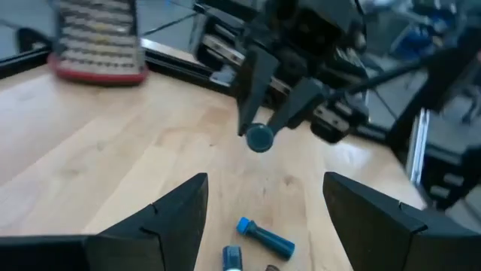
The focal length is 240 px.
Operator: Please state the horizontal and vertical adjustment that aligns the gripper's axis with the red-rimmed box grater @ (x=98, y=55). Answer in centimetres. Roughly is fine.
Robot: 25 centimeters left, 5 centimeters up
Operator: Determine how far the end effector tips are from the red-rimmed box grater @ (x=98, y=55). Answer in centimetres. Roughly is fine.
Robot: 41 centimeters
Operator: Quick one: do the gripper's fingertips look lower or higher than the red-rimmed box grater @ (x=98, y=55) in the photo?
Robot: lower
